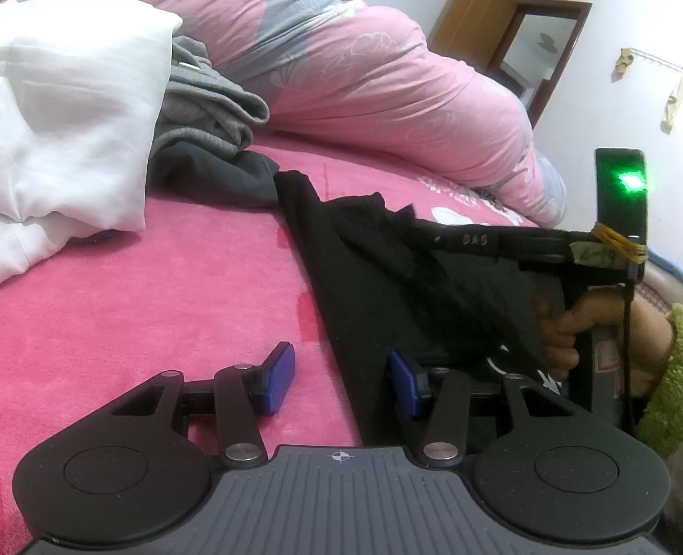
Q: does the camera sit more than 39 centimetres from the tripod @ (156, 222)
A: I don't see any tripod in this image.
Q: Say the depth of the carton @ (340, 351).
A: There isn't a carton in this view.
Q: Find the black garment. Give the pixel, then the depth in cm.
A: (385, 269), 22.0 centimetres
